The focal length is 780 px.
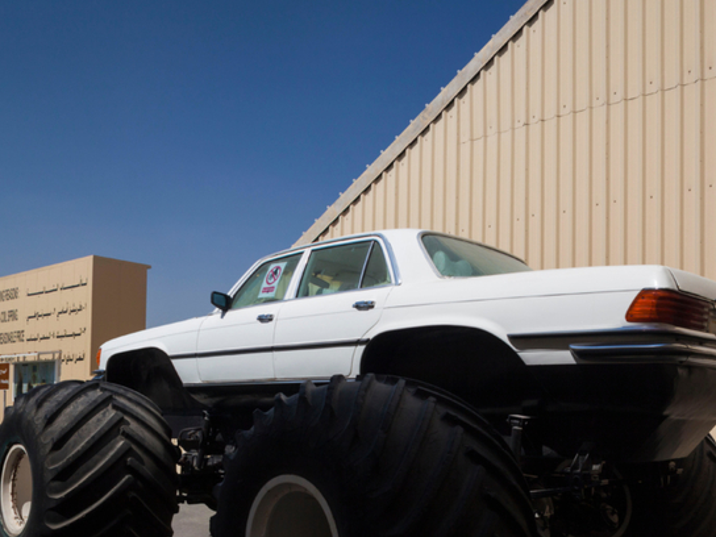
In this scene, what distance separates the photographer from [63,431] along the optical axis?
4.97 m

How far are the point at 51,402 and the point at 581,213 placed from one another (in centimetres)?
500

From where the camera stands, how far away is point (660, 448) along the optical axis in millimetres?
3543

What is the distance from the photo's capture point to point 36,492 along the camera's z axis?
16.2 feet

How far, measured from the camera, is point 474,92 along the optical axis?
8917mm

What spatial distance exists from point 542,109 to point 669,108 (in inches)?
56.3

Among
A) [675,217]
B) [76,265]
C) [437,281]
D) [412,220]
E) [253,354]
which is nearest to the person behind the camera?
[437,281]

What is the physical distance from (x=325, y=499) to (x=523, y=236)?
17.4 ft

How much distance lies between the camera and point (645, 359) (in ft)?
10.5

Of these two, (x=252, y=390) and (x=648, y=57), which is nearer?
(x=252, y=390)

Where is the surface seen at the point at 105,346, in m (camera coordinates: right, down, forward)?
(-1.98, 0.62, 6.40)

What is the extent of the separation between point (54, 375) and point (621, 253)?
25510 mm

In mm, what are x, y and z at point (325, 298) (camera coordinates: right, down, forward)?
(-187, 173, 4658)

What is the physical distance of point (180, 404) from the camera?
6203mm

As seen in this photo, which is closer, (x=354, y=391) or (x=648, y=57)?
(x=354, y=391)

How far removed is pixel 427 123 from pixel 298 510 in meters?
6.28

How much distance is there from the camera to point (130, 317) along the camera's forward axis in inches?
1094

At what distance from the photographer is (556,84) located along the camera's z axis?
8.03 meters

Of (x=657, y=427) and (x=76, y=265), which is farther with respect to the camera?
(x=76, y=265)

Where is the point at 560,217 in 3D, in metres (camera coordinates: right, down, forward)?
(2.05, -0.51, 7.81)

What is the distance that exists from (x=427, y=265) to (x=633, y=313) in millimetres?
1343

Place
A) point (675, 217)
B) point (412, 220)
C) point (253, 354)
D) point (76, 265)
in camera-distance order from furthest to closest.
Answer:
point (76, 265) → point (412, 220) → point (675, 217) → point (253, 354)

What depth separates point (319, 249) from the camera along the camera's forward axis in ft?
17.2
